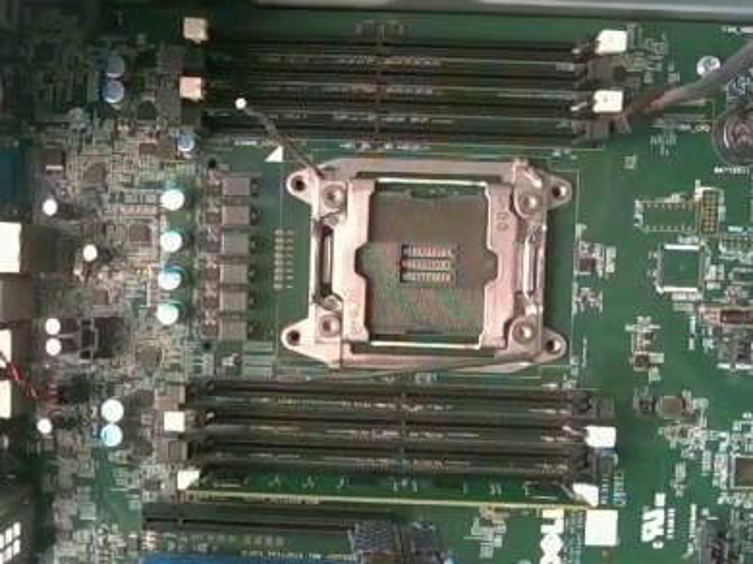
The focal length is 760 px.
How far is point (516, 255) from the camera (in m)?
0.28
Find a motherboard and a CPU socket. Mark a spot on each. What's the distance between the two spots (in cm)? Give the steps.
Motherboard: pixel (383, 267), depth ≈ 27.8 cm
CPU socket: pixel (425, 279), depth ≈ 27.8 cm
Difference in the image plane ≈ 1.6 cm
Depth difference = 27.8 - 27.8 = 0.0 cm
Total distance = √(difference in the image plane² + depth difference²) = √(1.6² + 0.0²) = 1.6 cm
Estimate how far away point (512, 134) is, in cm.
27.6
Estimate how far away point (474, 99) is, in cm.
27.5
